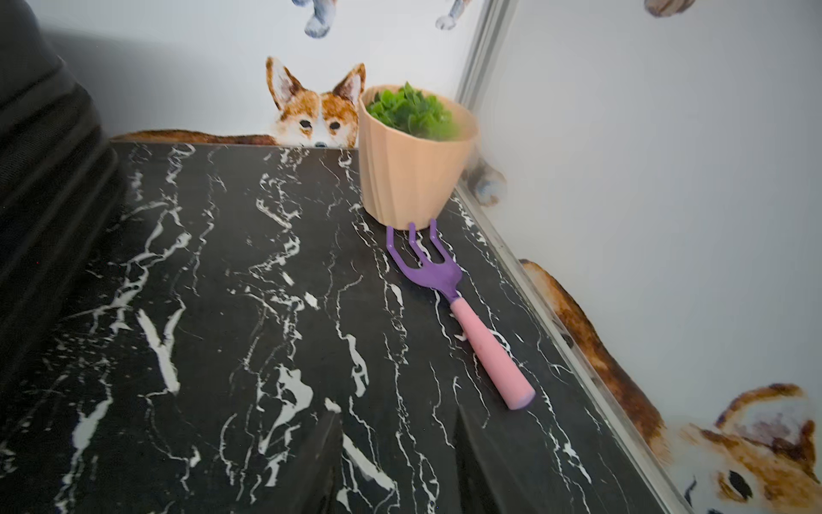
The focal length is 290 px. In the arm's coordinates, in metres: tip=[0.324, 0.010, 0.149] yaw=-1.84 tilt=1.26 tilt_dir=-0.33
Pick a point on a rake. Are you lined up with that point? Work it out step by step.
Rake: at (471, 329)
Going straight down, the gripper lands at: (366, 497)
Error right in the image ≈ 0.088 m
Error up in the image ≈ 0.122 m
Image right, in the arm's axes = (cos(yaw), sin(yaw)) = (cos(-1.84), sin(-1.84)) = (-0.266, -0.964)
Image up, in the arm's axes = (-sin(yaw), cos(yaw)) = (0.964, -0.266)
Move = error right × image right + error up × image up = 0.088 × (-0.266, -0.964) + 0.122 × (0.964, -0.266) = (0.094, -0.117) m
Goal = tip + move = (0.324, 0.010) + (0.094, -0.117) = (0.418, -0.107) m
Length of the move = √(0.094² + (-0.117)²) = 0.150 m
Lined up (within 0.02 m)? 0.150 ≥ 0.02, so no
